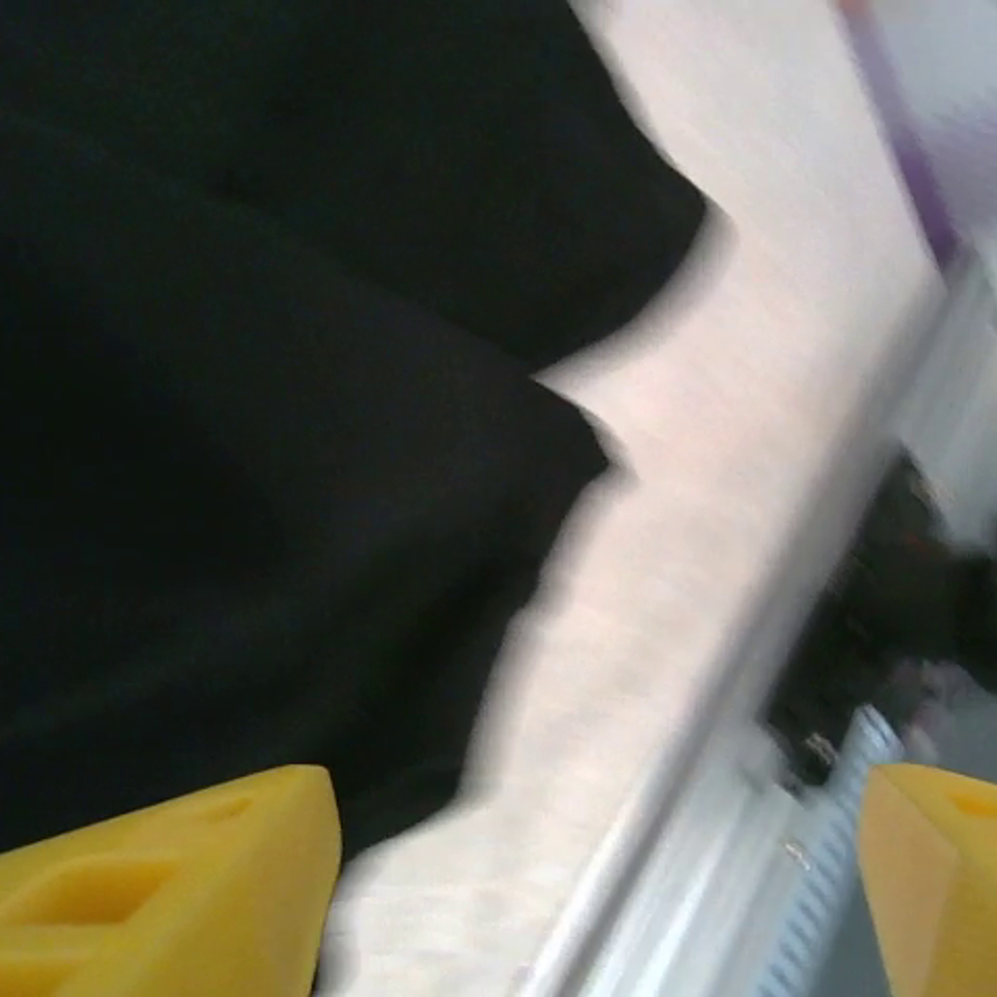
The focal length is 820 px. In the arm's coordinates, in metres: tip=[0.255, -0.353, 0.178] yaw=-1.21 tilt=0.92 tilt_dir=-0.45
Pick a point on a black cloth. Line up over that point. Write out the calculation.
Black cloth: at (262, 478)
Going straight down, the gripper lands at: (185, 706)
Error right in the picture ~ 0.015 m
Error up in the picture ~ 0.055 m
Picture right, in the arm's axes = (cos(yaw), sin(yaw)) = (cos(-1.21), sin(-1.21)) = (0.353, -0.936)
Picture up, in the arm's axes = (-sin(yaw), cos(yaw)) = (0.936, 0.353)
Move = error right * picture right + error up * picture up = 0.015 * (0.353, -0.936) + 0.055 * (0.936, 0.353) = (0.057, 0.005) m
Goal = tip + move = (0.255, -0.353) + (0.057, 0.005) = (0.312, -0.348) m
Distance to move = sqrt(0.057**2 + 0.005**2) = 0.057 m
Lined up before the move (within 0.02 m)? 0.057 >= 0.02, so no
